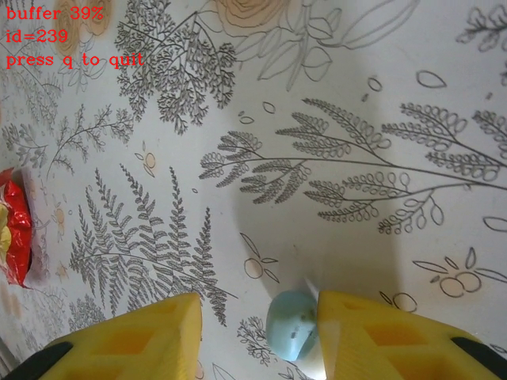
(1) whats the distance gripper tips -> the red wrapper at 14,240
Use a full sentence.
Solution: The distance from the fingertips to the red wrapper at 14,240 is 26cm.
